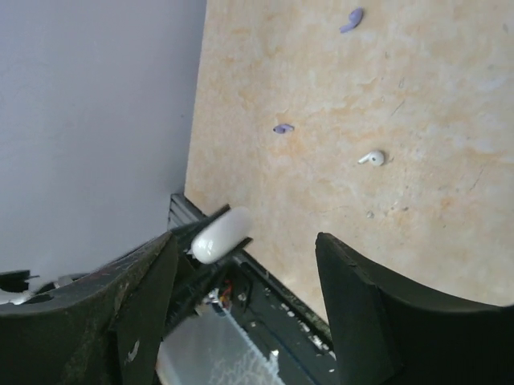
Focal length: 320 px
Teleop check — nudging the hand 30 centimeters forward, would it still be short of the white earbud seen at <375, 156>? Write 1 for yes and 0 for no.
0
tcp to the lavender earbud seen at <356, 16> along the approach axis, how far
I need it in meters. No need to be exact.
0.31 meters
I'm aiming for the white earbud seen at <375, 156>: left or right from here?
right
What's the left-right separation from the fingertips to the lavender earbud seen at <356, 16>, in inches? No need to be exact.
right by 5 inches
